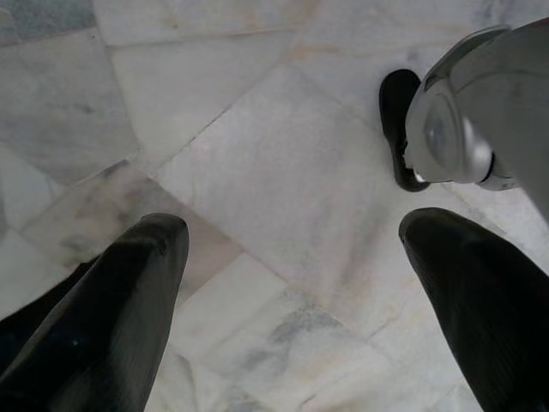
Which is closer to the camera if you compare the point at [253, 179] and the point at [447, 121]? -> the point at [447, 121]
Which is closer to the camera if you compare the point at [262, 13] and the point at [235, 256]? -> the point at [262, 13]
Which is closer to the camera if you compare the point at [371, 63] and the point at [45, 86]? -> the point at [371, 63]
The point at [365, 116] is less than 35 cm from camera, true? True or false? -> false
Q: distance between the point at [371, 63] and the point at [262, 13]? -> 19.5 cm
